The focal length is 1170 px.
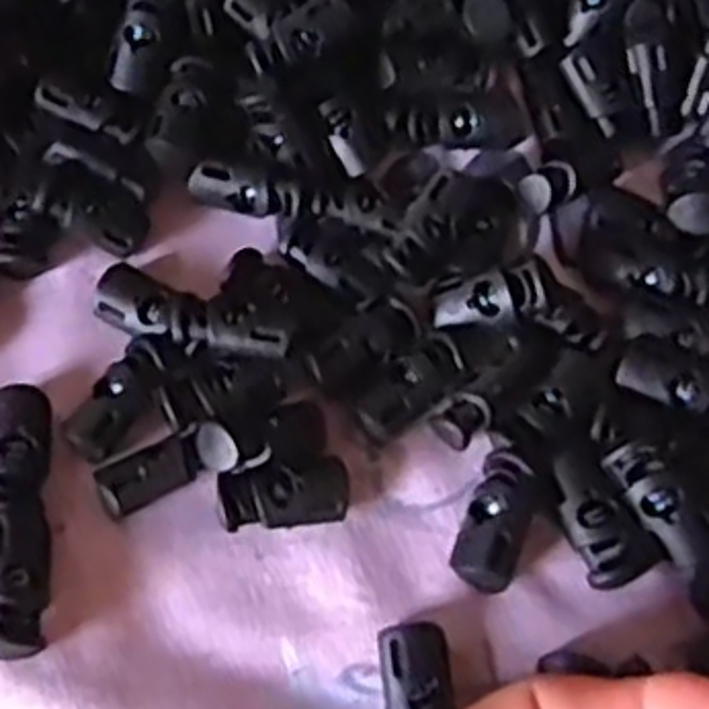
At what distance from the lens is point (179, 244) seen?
277 millimetres

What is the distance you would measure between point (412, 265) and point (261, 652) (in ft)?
0.291

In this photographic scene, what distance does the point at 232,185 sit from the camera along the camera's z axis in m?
0.274

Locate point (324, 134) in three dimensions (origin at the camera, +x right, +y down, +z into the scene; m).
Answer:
(-0.007, -0.053, 0.279)

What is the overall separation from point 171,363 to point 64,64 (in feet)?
0.256

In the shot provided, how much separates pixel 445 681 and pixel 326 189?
0.362ft

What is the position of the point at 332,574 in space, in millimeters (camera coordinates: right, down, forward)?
(-5, 45, 252)

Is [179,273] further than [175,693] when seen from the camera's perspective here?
Yes

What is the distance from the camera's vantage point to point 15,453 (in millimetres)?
246

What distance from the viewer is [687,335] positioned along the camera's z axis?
273 millimetres

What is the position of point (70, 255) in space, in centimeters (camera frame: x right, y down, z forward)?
(-6.6, -2.3, 26.8)

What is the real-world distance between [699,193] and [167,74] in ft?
0.419

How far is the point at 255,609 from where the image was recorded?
9.76 inches

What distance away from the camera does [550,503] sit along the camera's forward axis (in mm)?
259

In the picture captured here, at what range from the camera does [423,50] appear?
0.285 metres

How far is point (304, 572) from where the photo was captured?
252mm

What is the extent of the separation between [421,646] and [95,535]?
7.0cm

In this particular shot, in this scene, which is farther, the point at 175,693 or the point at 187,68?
the point at 187,68

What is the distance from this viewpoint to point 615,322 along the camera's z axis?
27.4 cm

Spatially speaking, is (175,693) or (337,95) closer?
(175,693)

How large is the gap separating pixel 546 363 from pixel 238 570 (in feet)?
0.262
